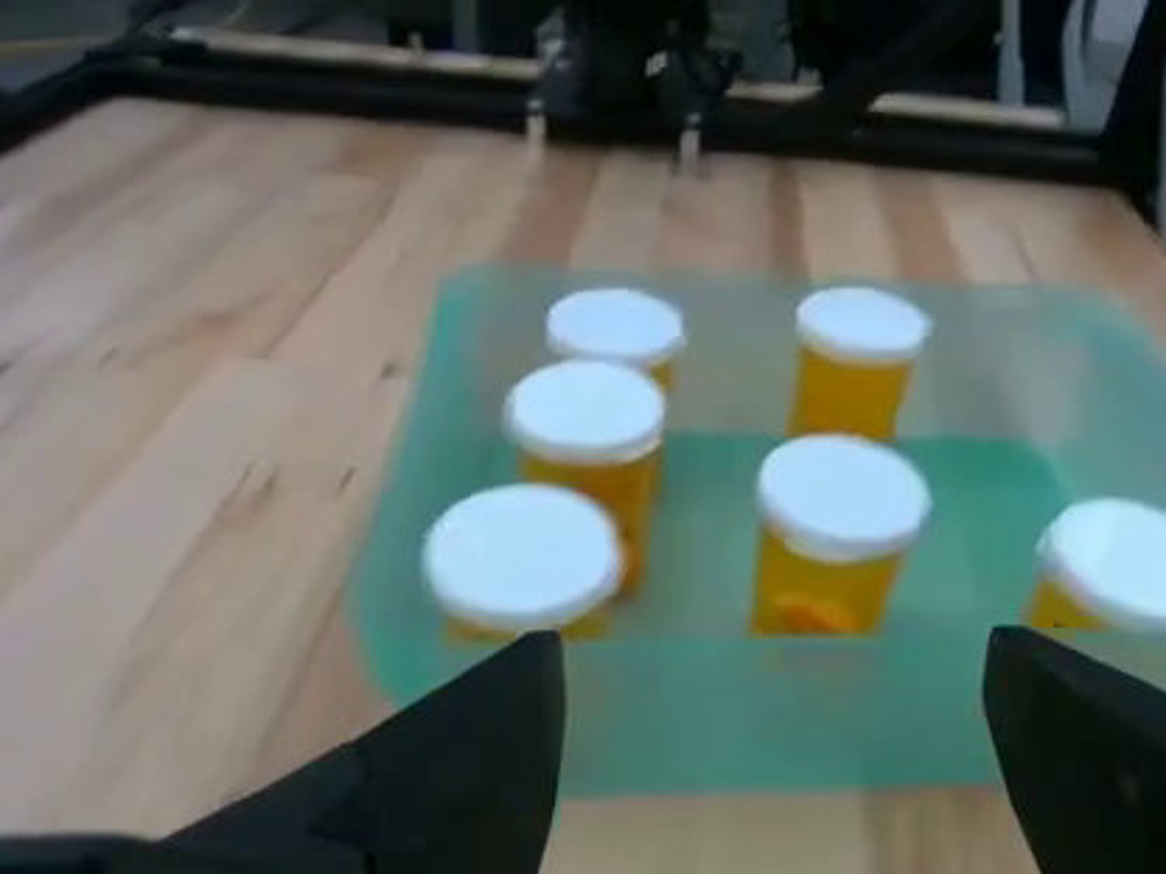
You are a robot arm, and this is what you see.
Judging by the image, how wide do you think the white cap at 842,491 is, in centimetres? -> 4.7 cm
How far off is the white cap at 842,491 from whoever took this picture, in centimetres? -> 25.0 cm
